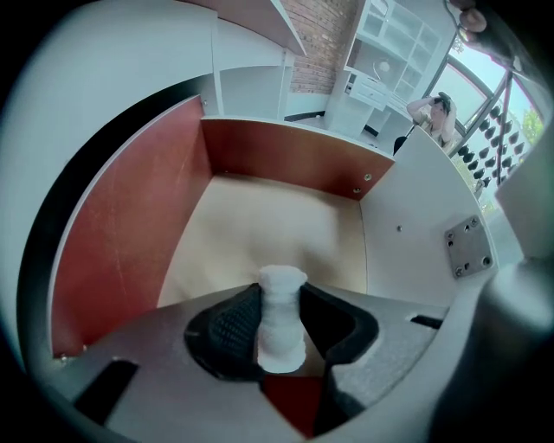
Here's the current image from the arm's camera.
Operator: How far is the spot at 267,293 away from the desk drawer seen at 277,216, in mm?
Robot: 118 mm
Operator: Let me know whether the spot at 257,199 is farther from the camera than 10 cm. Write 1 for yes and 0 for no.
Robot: 1
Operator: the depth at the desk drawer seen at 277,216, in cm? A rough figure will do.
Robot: 19 cm
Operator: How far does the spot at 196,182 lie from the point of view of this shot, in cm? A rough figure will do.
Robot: 17 cm
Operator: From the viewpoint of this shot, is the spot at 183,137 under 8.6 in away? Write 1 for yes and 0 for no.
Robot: 1
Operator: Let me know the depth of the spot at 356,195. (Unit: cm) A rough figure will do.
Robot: 21 cm
